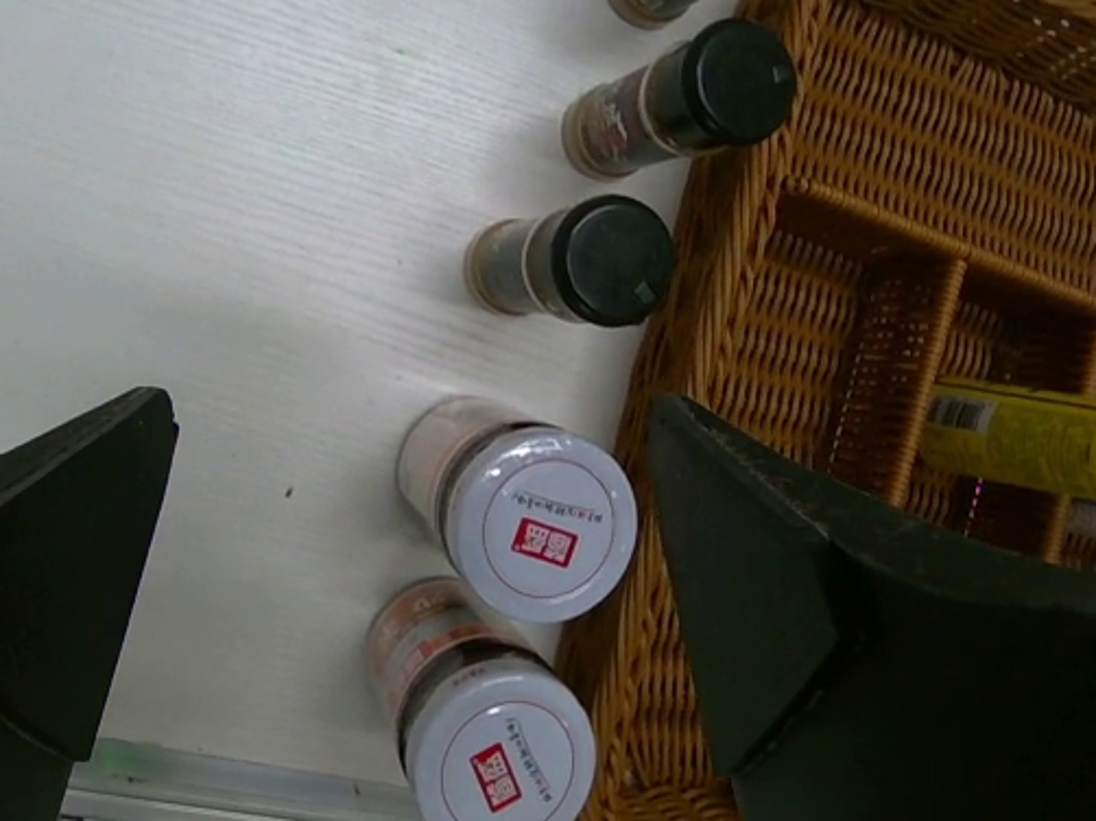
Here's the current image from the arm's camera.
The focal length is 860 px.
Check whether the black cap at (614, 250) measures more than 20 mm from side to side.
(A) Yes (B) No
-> A
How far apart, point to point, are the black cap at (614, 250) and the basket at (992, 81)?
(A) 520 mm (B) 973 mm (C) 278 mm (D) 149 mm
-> C
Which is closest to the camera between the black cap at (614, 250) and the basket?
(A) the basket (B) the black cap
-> B
